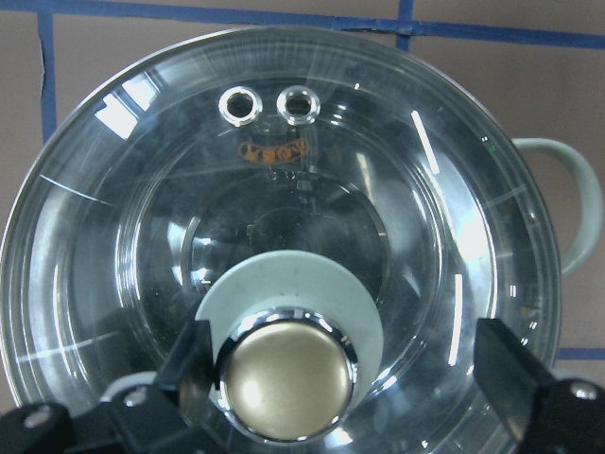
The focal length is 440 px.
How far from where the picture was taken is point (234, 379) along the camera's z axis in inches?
5.12

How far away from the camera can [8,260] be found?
17.2cm

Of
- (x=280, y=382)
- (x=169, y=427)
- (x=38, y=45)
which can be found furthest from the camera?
(x=38, y=45)

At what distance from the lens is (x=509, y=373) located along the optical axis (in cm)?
11.7

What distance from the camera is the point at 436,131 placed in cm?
18.5

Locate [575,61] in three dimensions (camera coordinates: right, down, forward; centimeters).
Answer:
(18.8, -11.6, 31.2)

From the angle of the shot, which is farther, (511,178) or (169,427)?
(511,178)

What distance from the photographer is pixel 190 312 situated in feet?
0.76

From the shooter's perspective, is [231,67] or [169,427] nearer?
[169,427]

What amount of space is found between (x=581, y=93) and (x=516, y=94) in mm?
48

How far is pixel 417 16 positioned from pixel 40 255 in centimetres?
26.9

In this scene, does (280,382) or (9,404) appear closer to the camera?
(280,382)

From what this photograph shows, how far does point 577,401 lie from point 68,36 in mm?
336

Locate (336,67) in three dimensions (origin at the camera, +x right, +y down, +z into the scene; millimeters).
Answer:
(10, -63, 177)

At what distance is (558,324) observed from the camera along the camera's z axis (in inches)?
7.46

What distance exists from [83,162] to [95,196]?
0.02 metres

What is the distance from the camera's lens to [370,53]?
6.71 inches

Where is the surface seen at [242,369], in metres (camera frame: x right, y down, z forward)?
(-0.020, 0.042, 0.130)

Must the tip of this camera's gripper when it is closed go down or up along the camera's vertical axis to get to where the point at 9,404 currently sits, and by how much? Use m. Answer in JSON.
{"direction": "down", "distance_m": 0.094}

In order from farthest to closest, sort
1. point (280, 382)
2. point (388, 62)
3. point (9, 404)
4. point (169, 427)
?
point (9, 404) > point (388, 62) > point (280, 382) > point (169, 427)

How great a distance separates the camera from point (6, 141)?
0.30 metres

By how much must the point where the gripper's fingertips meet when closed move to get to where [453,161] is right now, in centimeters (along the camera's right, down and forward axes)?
(5.0, -6.6, 3.0)

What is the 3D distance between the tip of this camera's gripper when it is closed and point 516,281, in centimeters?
8.7

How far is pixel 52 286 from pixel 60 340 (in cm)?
2.4

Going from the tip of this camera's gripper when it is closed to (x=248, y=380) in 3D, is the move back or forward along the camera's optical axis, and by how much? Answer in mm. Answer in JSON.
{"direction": "back", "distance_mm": 29}

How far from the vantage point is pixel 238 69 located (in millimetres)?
177

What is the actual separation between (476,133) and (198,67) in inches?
4.49
